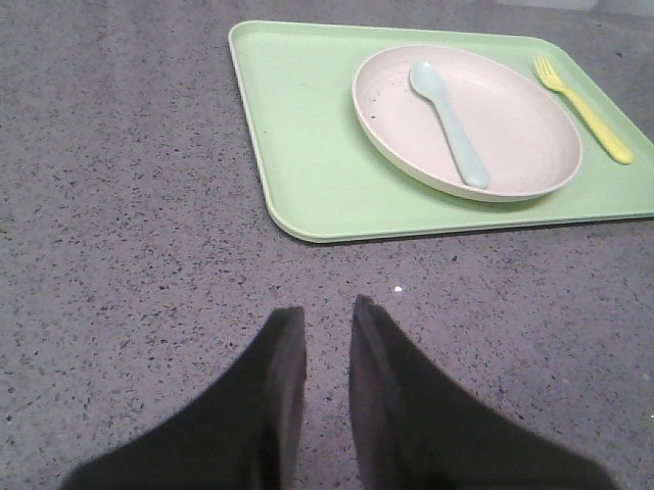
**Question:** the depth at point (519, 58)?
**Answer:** The camera's distance to point (519, 58) comes out to 55.3 centimetres.

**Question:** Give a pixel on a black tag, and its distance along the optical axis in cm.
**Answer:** I can't find the black tag in this picture.

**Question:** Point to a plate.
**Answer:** (511, 123)

